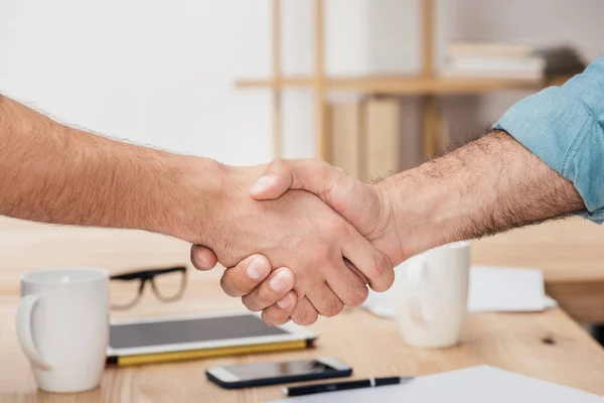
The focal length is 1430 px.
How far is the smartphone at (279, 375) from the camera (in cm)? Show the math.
Edges: (208, 379), (350, 367)
Real size parallel to the image plane ≈ 14.9 cm
Apparent size = √((350 - 208)² + (379 - 367)²) = 143 px
Depth = focal length · real size / apparent size = 1430 · 14.9 / 143 = 149.0 cm
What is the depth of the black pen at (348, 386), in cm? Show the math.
Edges: (283, 392), (411, 379)
Real size parallel to the image plane ≈ 13.1 cm
Apparent size = √((411 - 283)² + (392 - 379)²) = 129 px
Depth = focal length · real size / apparent size = 1430 · 13.1 / 129 = 145.2 cm
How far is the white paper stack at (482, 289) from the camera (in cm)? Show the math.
Edges: (363, 307), (552, 299)
Real size parallel to the image plane ≈ 24.5 cm
Apparent size = √((552 - 363)² + (307 - 299)²) = 189 px
Depth = focal length · real size / apparent size = 1430 · 24.5 / 189 = 185.4 cm
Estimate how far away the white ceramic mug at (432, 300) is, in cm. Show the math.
Edges: (432, 248), (432, 348)
Real size parallel to the image plane ≈ 11.3 cm
Apparent size = 348 - 248 = 100 px
Depth = focal length · real size / apparent size = 1430 · 11.3 / 100 = 161.6 cm
